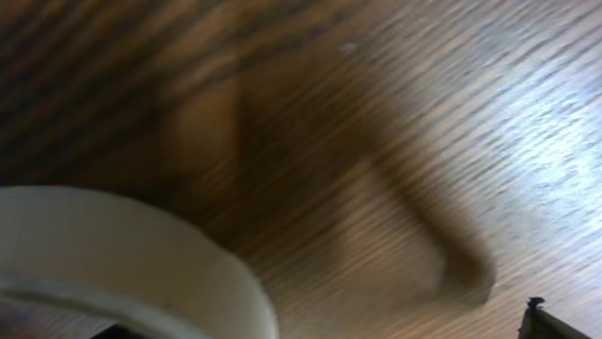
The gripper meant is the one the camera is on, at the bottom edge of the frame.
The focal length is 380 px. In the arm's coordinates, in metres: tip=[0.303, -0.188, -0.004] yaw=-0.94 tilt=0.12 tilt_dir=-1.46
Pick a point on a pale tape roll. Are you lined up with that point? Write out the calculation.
Pale tape roll: at (80, 249)
Going straight down, the gripper lands at: (340, 307)
Error right in the image ≈ -0.046 m
Error up in the image ≈ 0.035 m
Image right, in the arm's axes = (cos(yaw), sin(yaw)) = (cos(-0.94), sin(-0.94)) = (0.590, -0.808)
Image up, in the arm's axes = (-sin(yaw), cos(yaw)) = (0.808, 0.590)
Move = error right × image right + error up × image up = -0.046 × (0.590, -0.808) + 0.035 × (0.808, 0.590) = (0.001, 0.058) m
Target = tip + move = (0.303, -0.188) + (0.001, 0.058) = (0.304, -0.130) m
Length of the move = √(0.001² + 0.058²) = 0.058 m
Lined up (within 0.02 m)? 0.058 ≥ 0.02, so no
